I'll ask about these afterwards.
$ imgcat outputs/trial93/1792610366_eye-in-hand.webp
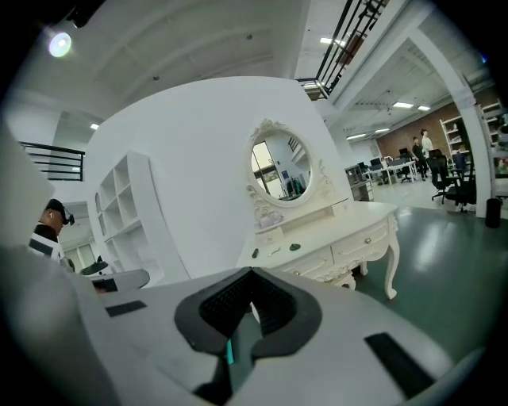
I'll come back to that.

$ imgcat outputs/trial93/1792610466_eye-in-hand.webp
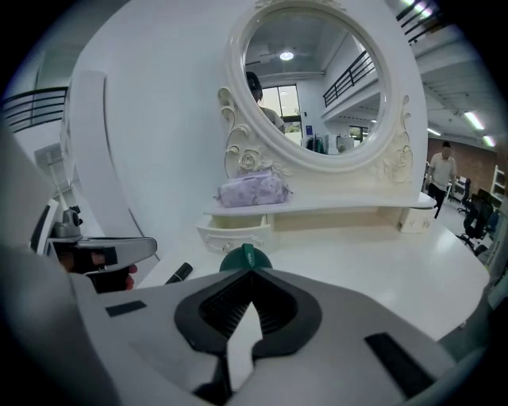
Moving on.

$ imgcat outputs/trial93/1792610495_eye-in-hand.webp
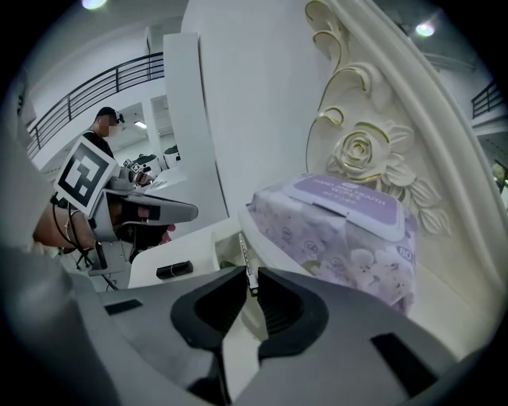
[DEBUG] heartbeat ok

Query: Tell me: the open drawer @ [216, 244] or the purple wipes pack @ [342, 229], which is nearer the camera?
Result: the purple wipes pack
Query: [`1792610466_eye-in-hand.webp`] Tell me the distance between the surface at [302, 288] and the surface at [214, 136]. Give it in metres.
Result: 0.443 meters
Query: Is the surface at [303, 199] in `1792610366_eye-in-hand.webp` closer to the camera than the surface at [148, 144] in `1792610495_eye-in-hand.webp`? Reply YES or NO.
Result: YES
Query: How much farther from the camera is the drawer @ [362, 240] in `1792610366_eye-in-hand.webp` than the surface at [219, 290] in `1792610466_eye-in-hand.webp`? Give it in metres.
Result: 0.397 meters
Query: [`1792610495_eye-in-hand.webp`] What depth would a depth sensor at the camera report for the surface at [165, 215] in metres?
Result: 0.133 meters
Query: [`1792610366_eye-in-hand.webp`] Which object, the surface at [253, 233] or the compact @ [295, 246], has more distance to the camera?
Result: the surface at [253, 233]
